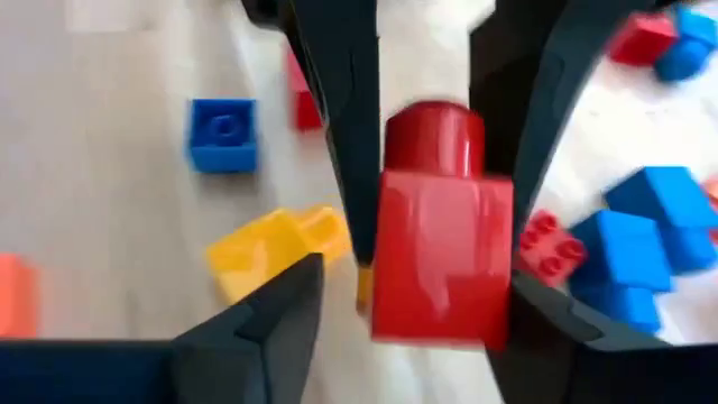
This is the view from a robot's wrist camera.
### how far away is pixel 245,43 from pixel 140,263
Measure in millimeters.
Approximately 150 millimeters.

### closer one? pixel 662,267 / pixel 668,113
Pixel 662,267 is in front.

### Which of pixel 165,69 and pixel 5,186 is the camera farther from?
That's pixel 165,69.

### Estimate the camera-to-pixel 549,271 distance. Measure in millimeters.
About 181 millimeters from the camera.

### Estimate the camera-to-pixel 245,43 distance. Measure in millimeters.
Looks like 233 millimeters.

